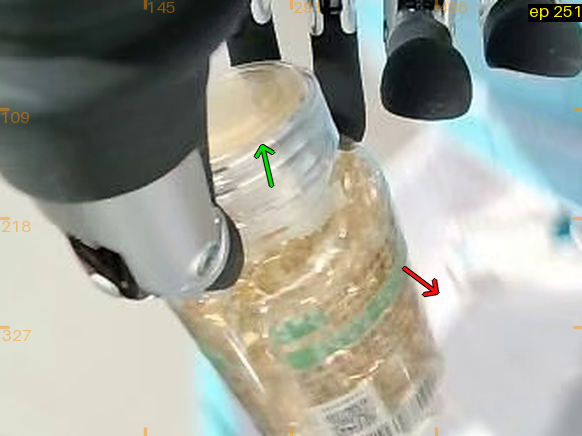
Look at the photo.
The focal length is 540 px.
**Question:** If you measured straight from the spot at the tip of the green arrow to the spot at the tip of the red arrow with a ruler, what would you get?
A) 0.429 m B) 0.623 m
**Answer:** A

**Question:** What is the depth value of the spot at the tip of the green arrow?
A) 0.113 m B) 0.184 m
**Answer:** A

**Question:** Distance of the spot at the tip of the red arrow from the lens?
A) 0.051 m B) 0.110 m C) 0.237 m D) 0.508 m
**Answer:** D

